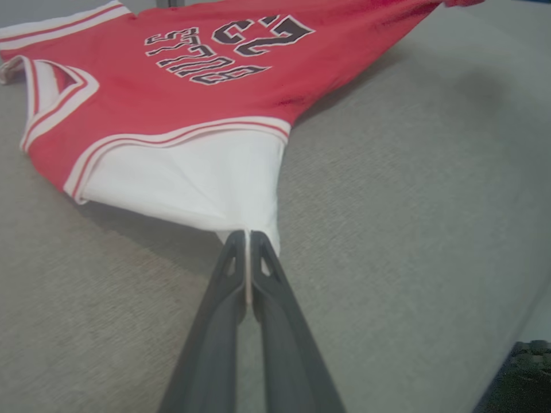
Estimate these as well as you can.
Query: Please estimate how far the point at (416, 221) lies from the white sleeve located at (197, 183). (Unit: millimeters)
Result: 171 millimeters
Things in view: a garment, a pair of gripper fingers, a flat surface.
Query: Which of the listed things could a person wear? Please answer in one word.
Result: Garment
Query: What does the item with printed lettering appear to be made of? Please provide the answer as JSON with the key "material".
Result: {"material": "fabric"}
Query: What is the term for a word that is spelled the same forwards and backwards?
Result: Such a word is called a palindrome.
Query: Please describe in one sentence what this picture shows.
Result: The picture shows a red and white sports jersey with lettering lying on a grey surface, with the dark fingers of a gripper in the foreground.
